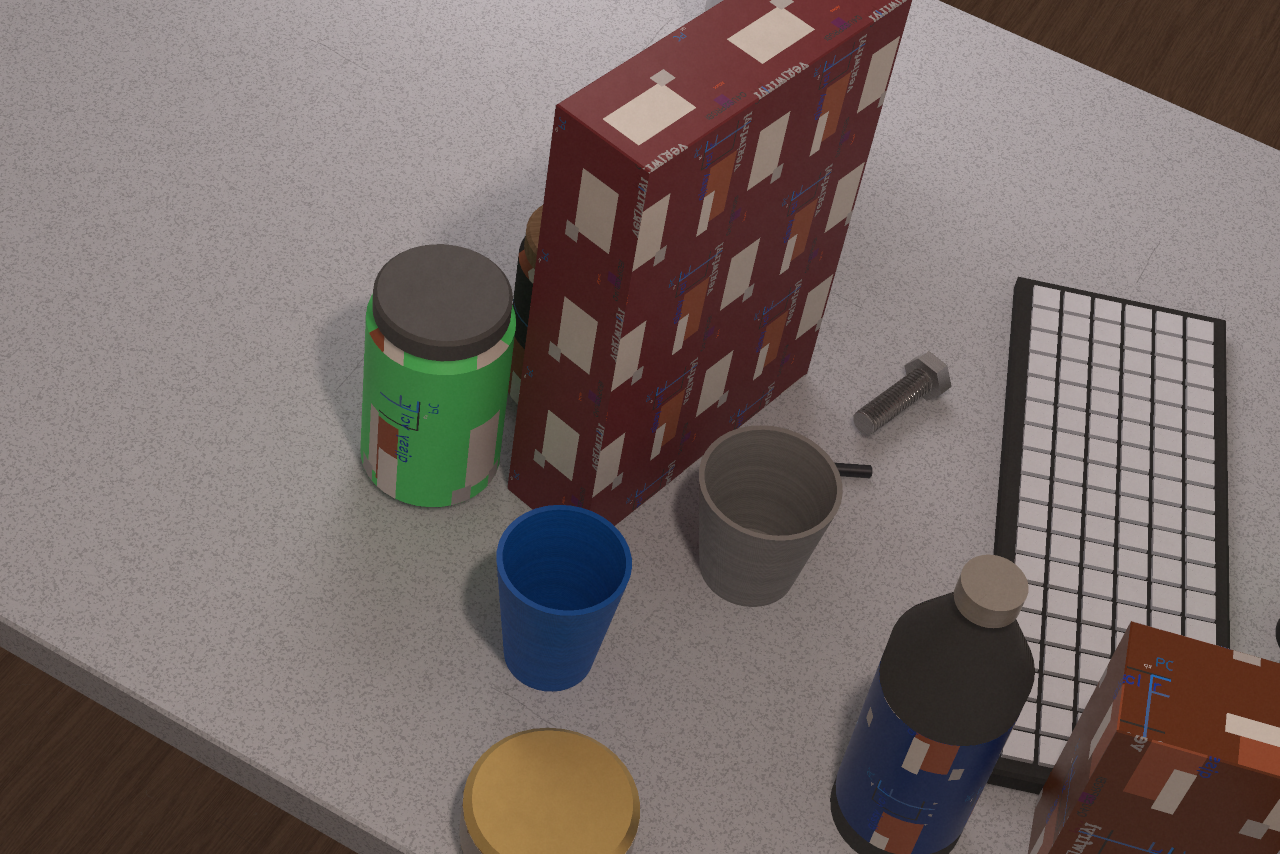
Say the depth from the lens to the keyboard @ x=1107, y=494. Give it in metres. 1.212
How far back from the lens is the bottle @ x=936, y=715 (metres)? 0.959
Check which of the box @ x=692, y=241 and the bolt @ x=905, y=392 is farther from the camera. bolt
